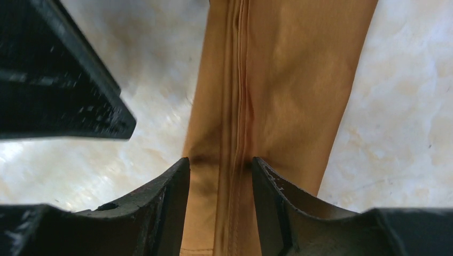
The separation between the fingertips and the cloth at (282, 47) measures 0.08m.
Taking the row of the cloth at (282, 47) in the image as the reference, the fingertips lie below it.
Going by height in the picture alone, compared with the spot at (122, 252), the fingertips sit higher.
